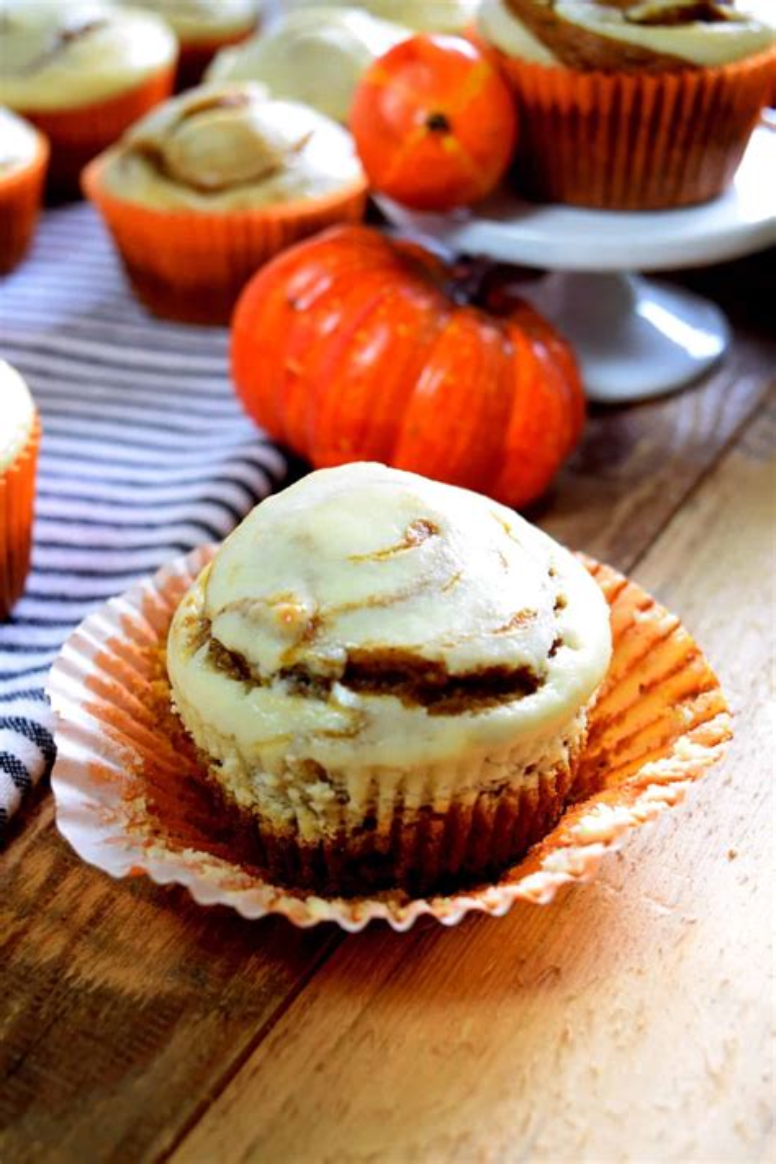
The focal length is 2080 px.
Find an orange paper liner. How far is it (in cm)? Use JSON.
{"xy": [195, 852], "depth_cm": 33.7}
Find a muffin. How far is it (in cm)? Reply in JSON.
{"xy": [387, 680], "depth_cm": 32.6}
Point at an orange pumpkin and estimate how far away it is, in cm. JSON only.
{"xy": [405, 367], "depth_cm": 43.1}
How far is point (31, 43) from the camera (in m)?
0.57
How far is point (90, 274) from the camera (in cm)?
56.6
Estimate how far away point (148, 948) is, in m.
0.34
